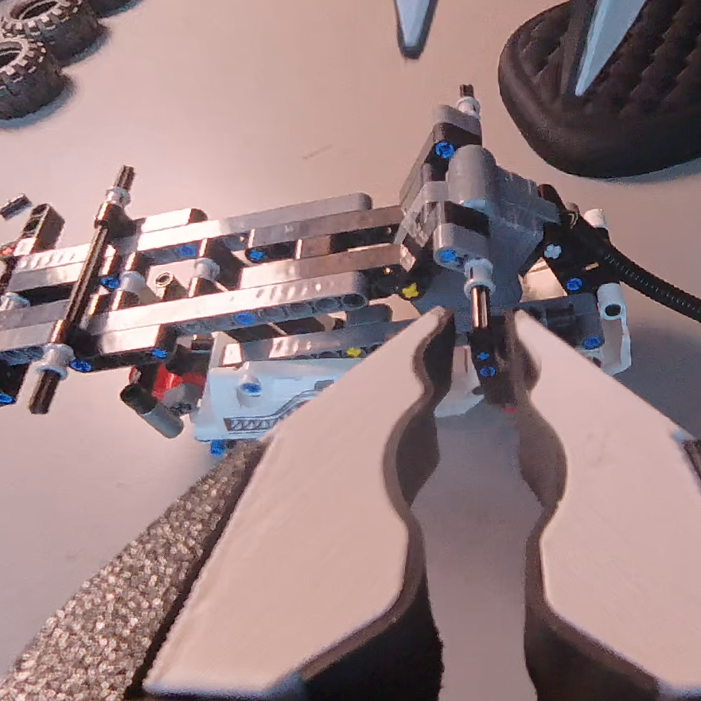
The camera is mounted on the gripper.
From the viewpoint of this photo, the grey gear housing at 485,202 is 6.3in away.
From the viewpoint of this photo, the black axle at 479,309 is 5.7in away.
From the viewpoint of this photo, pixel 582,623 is 2.5in away.
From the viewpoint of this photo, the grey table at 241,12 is 18.2in away.
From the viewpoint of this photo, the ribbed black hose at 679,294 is 7.3in away.
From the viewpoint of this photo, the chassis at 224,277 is 8.4in away.
